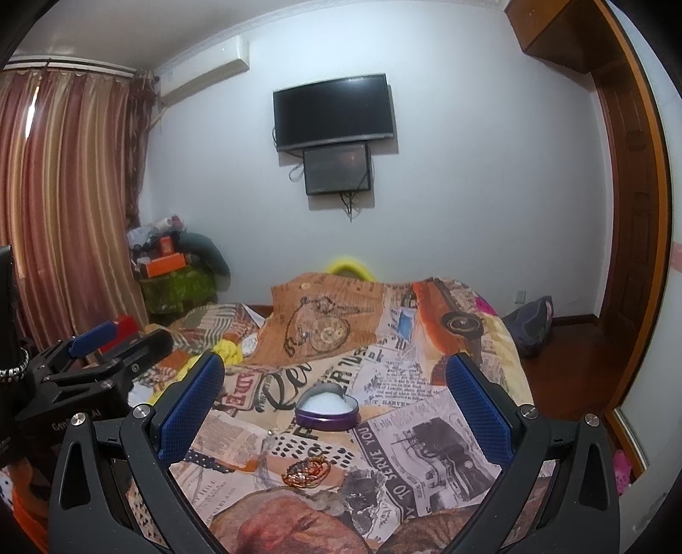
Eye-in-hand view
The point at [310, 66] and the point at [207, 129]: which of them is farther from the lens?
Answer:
point at [207, 129]
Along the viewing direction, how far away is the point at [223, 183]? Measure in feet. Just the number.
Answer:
5.6
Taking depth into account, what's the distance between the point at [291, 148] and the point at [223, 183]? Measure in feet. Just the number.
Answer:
2.0
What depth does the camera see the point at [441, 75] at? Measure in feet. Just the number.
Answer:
3.8
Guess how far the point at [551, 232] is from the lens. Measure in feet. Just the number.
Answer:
4.3
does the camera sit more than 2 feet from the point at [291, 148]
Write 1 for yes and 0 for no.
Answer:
1
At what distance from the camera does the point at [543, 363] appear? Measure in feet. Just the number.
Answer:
3.8
